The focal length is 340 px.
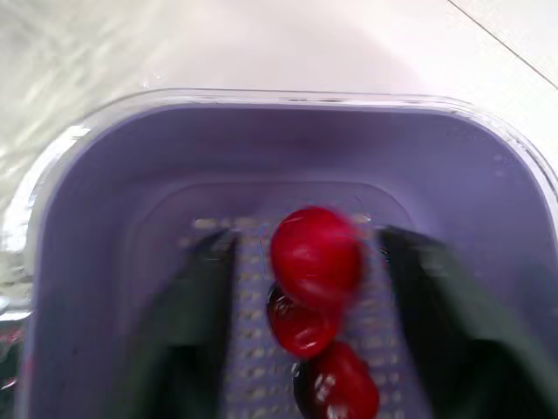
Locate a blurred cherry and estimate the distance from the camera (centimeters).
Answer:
[316,252], 9.0 centimeters

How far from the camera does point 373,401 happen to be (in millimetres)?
116

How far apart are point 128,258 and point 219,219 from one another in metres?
0.036

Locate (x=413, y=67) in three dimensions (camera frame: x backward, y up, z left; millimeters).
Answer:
(-192, 81, -76)

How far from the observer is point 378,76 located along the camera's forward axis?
0.187 m

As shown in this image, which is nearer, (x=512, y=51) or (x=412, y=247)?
(x=412, y=247)

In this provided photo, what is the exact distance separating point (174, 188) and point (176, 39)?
0.286 feet

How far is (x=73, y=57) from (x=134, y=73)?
0.095 ft

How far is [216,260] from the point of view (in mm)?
78

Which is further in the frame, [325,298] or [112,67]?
[112,67]

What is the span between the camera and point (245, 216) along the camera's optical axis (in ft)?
0.452

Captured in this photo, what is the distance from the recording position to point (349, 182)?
15.3 centimetres

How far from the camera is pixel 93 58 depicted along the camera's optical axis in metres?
0.163

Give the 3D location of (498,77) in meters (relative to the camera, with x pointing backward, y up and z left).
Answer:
(-0.201, 0.080, -0.131)

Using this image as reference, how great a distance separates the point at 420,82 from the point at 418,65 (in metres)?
0.011

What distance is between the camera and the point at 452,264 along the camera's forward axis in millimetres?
72

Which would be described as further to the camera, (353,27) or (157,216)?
(353,27)

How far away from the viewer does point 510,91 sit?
0.201 m
